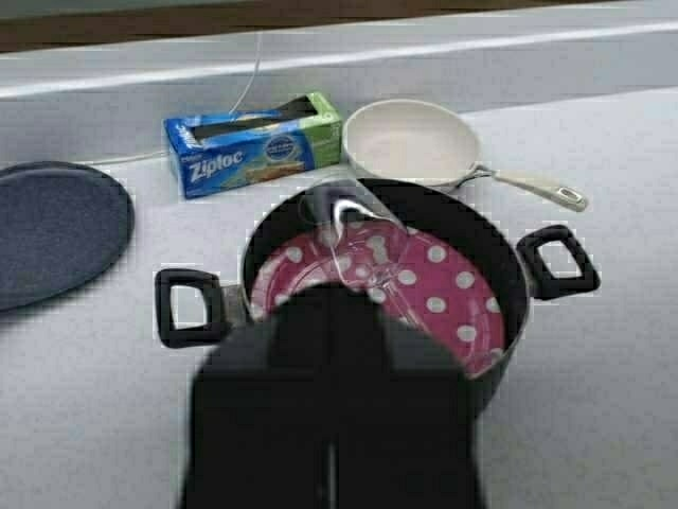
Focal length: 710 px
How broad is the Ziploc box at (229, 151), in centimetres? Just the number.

7.5

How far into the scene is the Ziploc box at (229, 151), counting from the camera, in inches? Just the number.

28.4

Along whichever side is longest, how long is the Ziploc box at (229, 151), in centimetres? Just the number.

18.1

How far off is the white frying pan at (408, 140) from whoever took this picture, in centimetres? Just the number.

82.8

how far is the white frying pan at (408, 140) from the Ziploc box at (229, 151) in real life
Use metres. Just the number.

0.222

